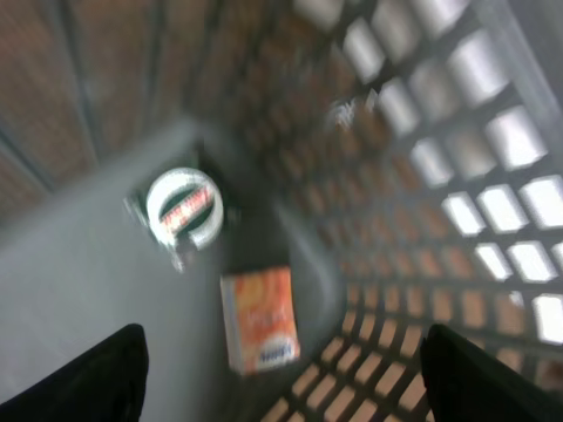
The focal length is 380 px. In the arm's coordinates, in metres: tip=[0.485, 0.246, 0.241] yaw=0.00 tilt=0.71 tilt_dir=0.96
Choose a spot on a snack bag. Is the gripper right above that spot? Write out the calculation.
Snack bag: pixel (257, 292)
Spot straight below the gripper: (153, 283)
Gap right in the image ~ 0.076 m
Gap up in the image ~ -0.007 m
Image right, in the arm's axes = (cos(yaw), sin(yaw)) = (cos(0.00), sin(0.00)) = (1.000, 0.000)
Image up, in the arm's axes = (-sin(yaw), cos(yaw)) = (0.000, 1.000)
Move = gap right * image right + gap up * image up = 0.076 * (1.000, 0.000) + (-0.007) * (0.000, 1.000) = (0.076, -0.007) m
Target = tip + move = (0.485, 0.246) + (0.076, -0.007) = (0.561, 0.239) m
Length of the move = sqrt(0.076**2 + (-0.007)**2) = 0.076 m
Lined up (within 0.02 m)? 0.076 >= 0.02, so no
